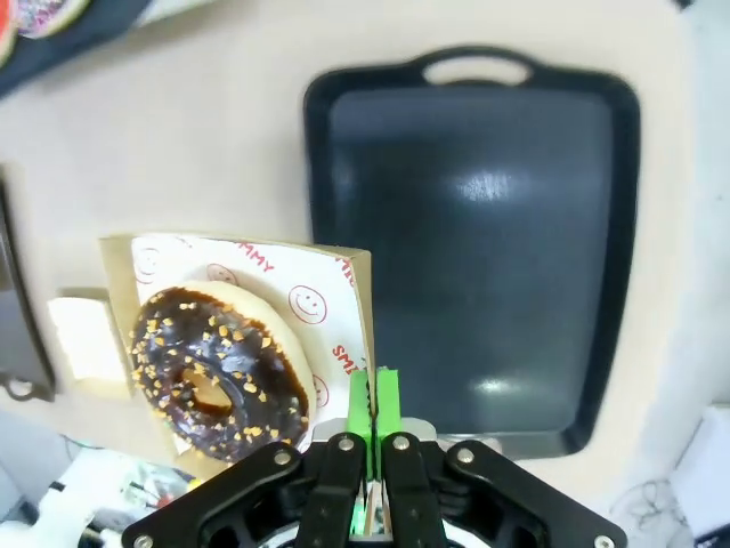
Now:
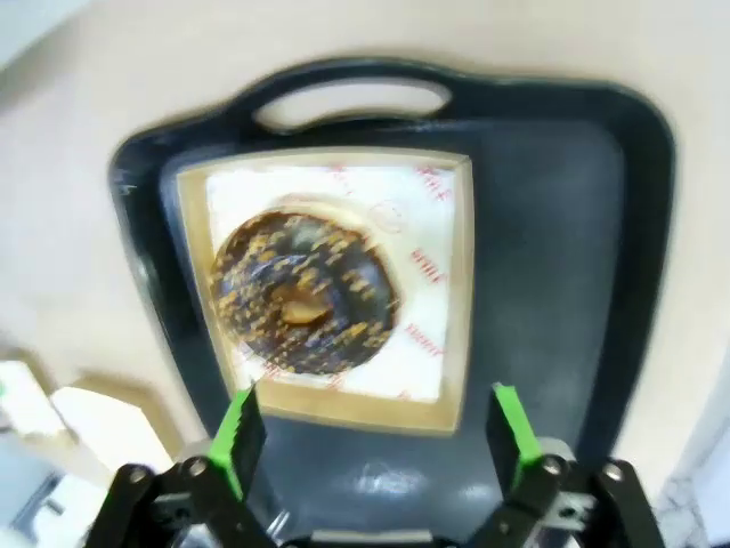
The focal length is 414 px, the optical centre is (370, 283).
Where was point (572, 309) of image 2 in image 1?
[593, 203]
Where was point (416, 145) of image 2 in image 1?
[509, 98]
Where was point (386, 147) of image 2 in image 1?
[492, 98]
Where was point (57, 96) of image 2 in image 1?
[235, 39]
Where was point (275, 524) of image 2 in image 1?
hidden
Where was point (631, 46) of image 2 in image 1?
[618, 55]
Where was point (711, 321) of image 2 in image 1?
[678, 219]
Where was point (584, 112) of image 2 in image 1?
[596, 86]
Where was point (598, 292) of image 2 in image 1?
[607, 192]
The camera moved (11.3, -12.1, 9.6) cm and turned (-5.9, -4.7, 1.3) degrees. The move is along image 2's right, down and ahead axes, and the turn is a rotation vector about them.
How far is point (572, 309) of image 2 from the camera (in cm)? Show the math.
In image 1: (593, 203)
Lens distortion: too large to triangulate
Depth by eye: about 20.3 cm
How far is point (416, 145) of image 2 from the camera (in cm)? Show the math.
In image 1: (509, 98)
Lens distortion: too large to triangulate
Depth by eye: about 18.1 cm
